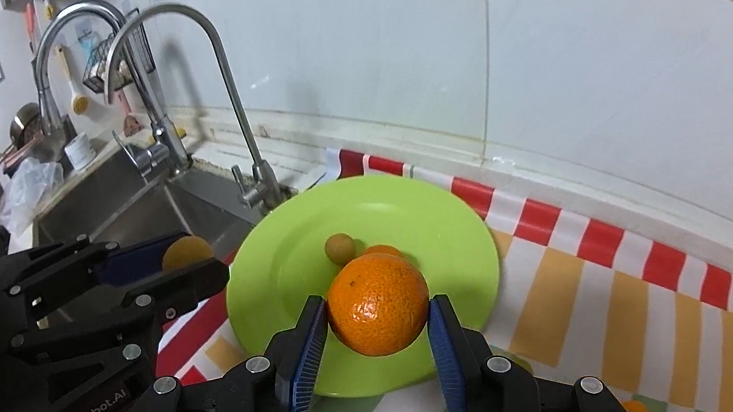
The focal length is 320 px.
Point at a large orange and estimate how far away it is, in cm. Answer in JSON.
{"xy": [376, 299], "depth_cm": 10.8}
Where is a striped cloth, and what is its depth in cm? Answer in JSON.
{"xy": [597, 328], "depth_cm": 19.0}
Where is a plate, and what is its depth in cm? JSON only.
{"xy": [281, 264], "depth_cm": 27.2}
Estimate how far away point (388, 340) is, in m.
0.11
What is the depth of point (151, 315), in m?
0.09
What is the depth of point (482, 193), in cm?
28.8
